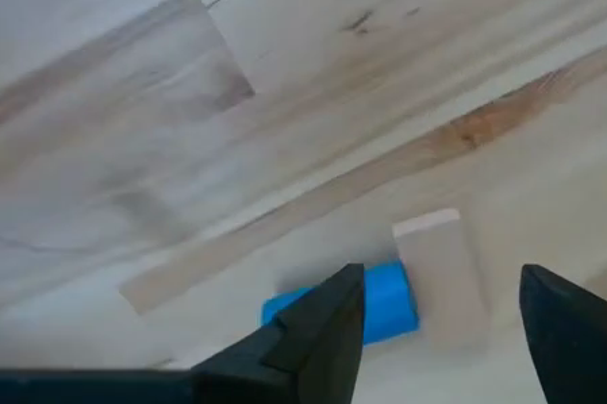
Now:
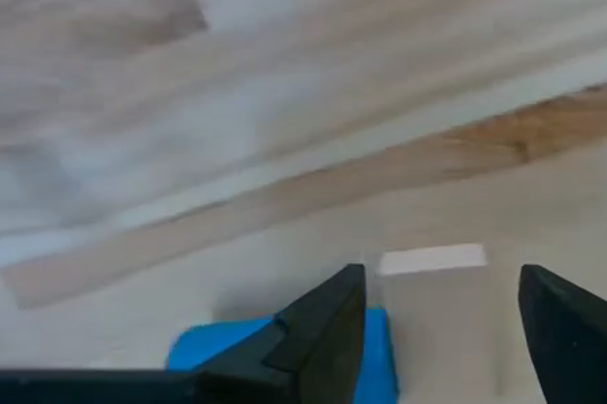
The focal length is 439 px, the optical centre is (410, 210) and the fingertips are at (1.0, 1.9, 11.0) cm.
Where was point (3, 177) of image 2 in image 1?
[116, 219]
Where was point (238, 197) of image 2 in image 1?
[287, 204]
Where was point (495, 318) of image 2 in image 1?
[475, 255]
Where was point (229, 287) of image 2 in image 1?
[288, 267]
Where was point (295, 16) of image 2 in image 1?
[312, 79]
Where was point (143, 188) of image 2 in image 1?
[220, 209]
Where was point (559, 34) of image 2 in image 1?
[480, 65]
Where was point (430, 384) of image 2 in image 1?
[439, 308]
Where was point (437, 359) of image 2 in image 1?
[441, 289]
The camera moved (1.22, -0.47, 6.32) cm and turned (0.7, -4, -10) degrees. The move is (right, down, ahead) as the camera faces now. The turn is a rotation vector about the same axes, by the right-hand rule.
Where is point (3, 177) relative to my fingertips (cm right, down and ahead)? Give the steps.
Same point in image 1: (116, 219)
Lens distortion: small
With the camera's turn undone = (116, 219) rotated by (-0.7, 4, 10) degrees = (161, 177)
Parallax in x = 161 - 3 = 158 px
Pixels from centre = 161 - 410 = -249 px
Depth = (focal length * move right - pixels from centre * move ahead) / parallax = (439 * 1.22 - (-249) * 6.32) / 158 = (535.58 - (-1573.68)) / 158 = 2109.26 / 158 = 13.3 cm
Right of the camera ≈ -12.5 cm
Down from the camera ≈ -1.0 cm
Offset = (right, down, depth) - fingertips = (-12.5, -1.0, 13.3) - (1.0, 1.9, 11.0) = (-13.5, -2.9, 2.3) cm
Between the fingers? no
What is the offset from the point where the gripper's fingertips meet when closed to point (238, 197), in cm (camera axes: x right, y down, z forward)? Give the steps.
Same point in image 1: (287, 204)
Lens distortion: small
With the camera's turn undone = (287, 204) rotated by (-0.7, 4, 10) degrees = (322, 191)
Parallax in x = 322 - 238 = 84 px
Pixels from centre = 322 - 410 = -88 px
Depth = (focal length * move right - pixels from centre * move ahead) / parallax = (439 * 1.22 - (-88) * 6.32) / 84 = (535.58 - (-556.16)) / 84 = 1091.74 / 84 = 13.0 cm
Right of the camera = (x - centre x) * depth / focal length = (238 - 410) * 13.0 / 439 = -5.1 cm
Down from the camera = (y - centre y) * depth / focal length = (197 - 210) * 13.0 / 439 = -0.4 cm
Offset = (right, down, depth) - fingertips = (-5.1, -0.4, 13.0) - (1.0, 1.9, 11.0) = (-6.1, -2.3, 2.0) cm
Between the fingers? no
